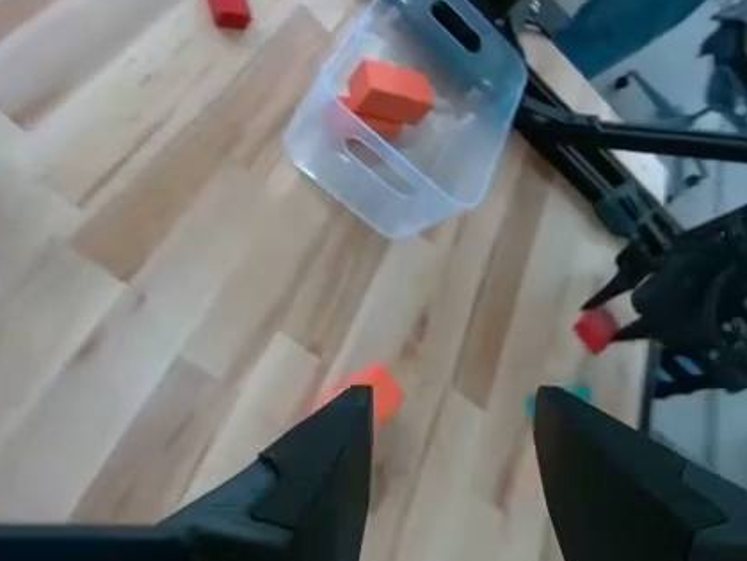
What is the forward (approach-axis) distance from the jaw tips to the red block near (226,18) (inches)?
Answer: 14.5 inches.
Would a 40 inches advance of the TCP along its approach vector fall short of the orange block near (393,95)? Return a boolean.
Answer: False
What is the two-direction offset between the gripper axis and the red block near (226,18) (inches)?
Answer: 5.7 inches to the left; 4.6 inches up.
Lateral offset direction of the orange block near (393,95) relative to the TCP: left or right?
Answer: Left.
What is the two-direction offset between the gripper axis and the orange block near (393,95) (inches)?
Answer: 1.0 inches to the left; 2.5 inches up.
